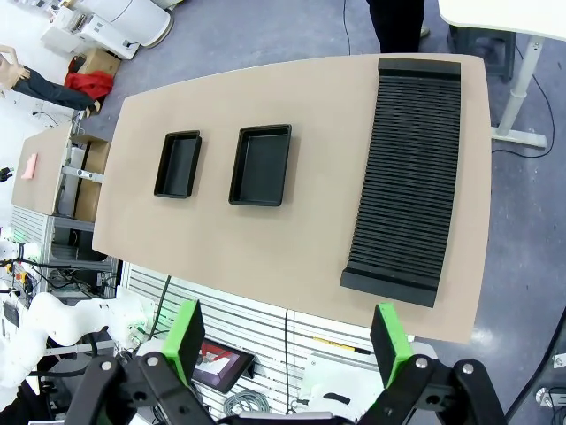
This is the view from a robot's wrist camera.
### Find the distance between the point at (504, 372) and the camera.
109.9 centimeters.

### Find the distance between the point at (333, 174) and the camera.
65.8 centimeters.

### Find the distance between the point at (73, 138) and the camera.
205.2 centimeters.

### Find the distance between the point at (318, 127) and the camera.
68.7 centimeters.

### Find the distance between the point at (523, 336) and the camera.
108.8 centimeters.

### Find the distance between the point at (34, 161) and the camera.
181.3 centimeters.

